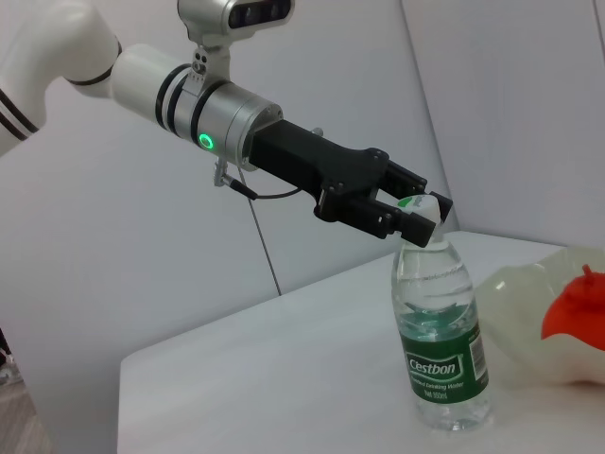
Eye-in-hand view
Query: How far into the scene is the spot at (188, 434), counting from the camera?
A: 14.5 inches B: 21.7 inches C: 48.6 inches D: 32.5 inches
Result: B: 21.7 inches
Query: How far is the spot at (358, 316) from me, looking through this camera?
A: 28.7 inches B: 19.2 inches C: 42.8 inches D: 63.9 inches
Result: A: 28.7 inches
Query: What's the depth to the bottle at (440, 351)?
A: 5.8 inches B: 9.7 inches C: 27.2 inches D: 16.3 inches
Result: D: 16.3 inches
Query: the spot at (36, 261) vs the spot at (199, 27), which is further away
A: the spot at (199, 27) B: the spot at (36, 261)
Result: B: the spot at (36, 261)
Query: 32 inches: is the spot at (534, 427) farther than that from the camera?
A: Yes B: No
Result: B: No
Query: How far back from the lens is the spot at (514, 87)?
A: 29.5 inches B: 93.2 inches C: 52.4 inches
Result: A: 29.5 inches
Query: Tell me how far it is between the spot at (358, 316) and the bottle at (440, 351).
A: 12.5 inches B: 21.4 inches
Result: A: 12.5 inches
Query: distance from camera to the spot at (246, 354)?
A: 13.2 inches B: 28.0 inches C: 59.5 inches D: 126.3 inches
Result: B: 28.0 inches
